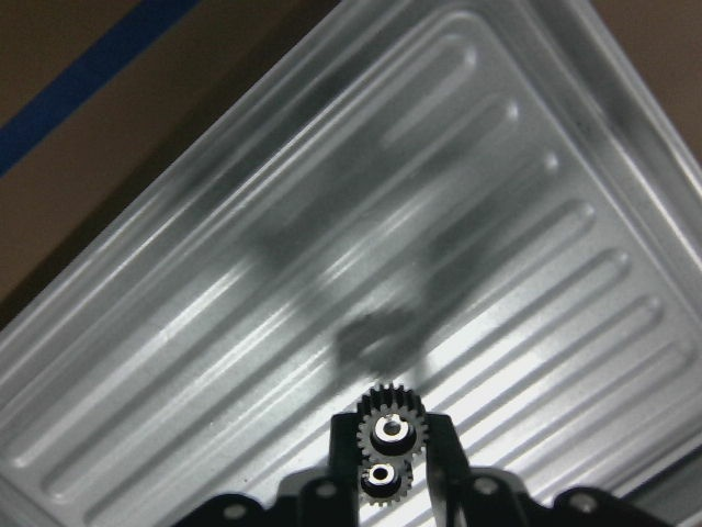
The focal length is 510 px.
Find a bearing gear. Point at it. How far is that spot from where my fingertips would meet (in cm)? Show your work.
Where the fingertips would meet: pixel (390, 447), depth ≈ 16.0 cm
Bearing gear: pixel (393, 428), depth ≈ 15.1 cm
Forward = object depth − fingertip depth = 15.1 − 16.0 = -0.9 cm
Right of the fingertips ≈ 0.0 cm
Down from the fingertips ≈ -0.9 cm
Total distance = √(forward² + right² + down²) = √((-0.9)² + 0.0² + (-0.9)²) = 1.3 cm
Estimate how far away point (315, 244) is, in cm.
16.0
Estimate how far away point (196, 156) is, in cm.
15.3
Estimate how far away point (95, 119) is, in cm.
15.2
